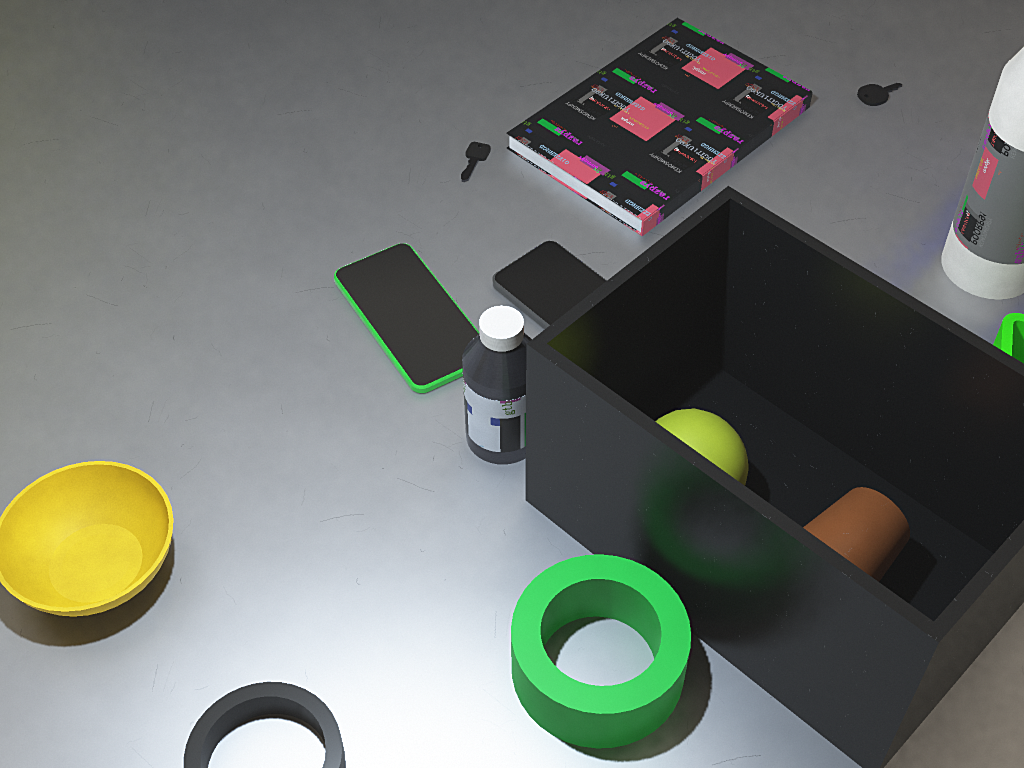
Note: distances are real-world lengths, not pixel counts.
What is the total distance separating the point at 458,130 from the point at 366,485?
394 mm

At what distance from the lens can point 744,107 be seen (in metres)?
1.244

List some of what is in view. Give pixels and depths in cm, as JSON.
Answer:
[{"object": "key", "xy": [876, 93], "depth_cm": 127.8}]

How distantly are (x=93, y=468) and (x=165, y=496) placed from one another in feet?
0.199

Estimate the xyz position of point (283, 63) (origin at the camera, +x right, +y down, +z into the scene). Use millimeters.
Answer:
(-216, -302, 1316)

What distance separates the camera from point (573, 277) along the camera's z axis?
44.30 inches

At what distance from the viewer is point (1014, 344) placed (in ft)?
3.404

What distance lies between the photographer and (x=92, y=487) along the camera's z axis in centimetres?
97.7

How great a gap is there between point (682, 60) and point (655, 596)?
1.941 feet

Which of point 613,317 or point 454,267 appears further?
point 454,267

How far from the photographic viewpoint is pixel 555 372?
0.860m

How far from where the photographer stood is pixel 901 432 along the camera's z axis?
960 millimetres

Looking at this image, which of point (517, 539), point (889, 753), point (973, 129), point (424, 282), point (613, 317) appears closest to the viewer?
point (889, 753)

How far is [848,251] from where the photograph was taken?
115.4cm

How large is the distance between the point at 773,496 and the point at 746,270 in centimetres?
16.2

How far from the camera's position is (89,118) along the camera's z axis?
4.154ft

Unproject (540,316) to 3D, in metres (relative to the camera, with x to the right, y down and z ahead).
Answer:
(0.022, -0.053, 1.098)
